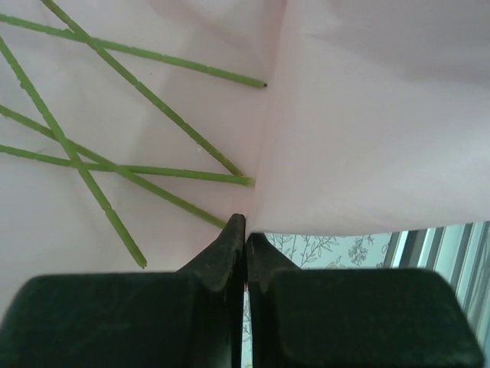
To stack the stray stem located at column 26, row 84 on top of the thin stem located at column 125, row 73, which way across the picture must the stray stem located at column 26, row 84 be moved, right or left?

right

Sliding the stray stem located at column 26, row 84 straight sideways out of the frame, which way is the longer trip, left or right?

right

